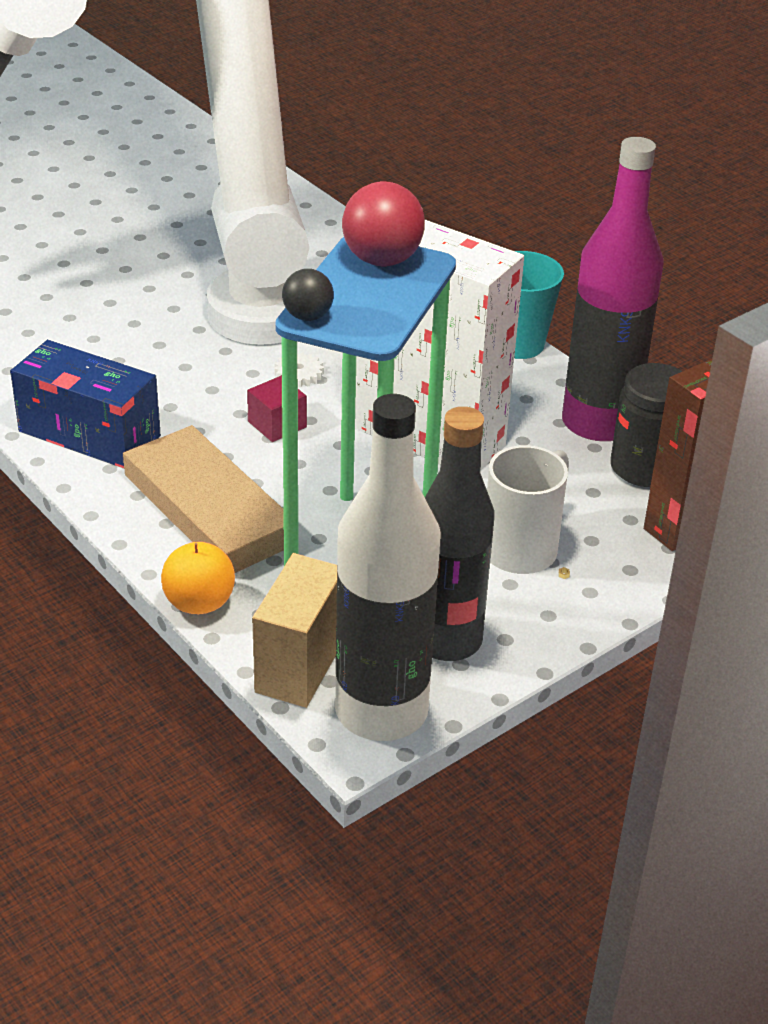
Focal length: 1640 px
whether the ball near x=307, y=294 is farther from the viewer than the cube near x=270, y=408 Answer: No
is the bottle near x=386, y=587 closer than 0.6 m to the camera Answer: No
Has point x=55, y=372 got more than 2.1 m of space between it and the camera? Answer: No
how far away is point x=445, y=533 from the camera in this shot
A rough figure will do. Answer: In this image, the depth of point x=445, y=533 is roughly 1.3 m.
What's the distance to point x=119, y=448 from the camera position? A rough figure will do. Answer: The depth at point x=119, y=448 is 1.5 m.
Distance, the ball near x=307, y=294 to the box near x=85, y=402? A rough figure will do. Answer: The estimated distance from the box near x=85, y=402 to the ball near x=307, y=294 is 0.4 m.
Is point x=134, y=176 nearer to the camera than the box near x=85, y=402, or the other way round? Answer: Of the box near x=85, y=402 and point x=134, y=176, the one in front from the camera's view is the box near x=85, y=402.
